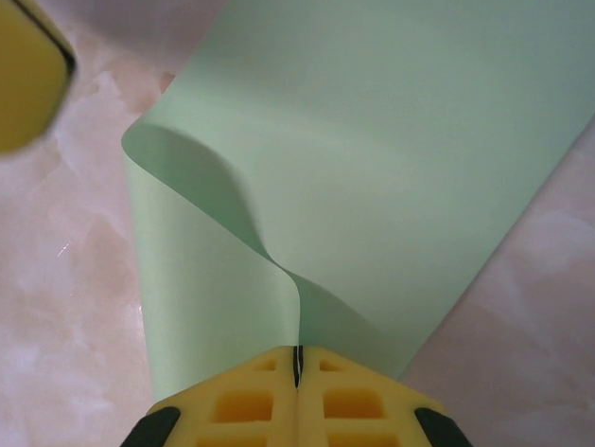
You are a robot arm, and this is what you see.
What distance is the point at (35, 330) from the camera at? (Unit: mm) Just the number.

117

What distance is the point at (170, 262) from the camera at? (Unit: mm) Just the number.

105

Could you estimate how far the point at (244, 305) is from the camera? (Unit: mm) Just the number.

99

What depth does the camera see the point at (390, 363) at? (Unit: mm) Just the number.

90

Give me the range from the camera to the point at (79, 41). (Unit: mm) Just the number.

122

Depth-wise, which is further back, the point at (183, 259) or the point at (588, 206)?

point at (183, 259)

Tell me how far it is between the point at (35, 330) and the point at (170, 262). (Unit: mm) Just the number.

55

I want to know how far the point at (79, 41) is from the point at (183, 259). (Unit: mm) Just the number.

82

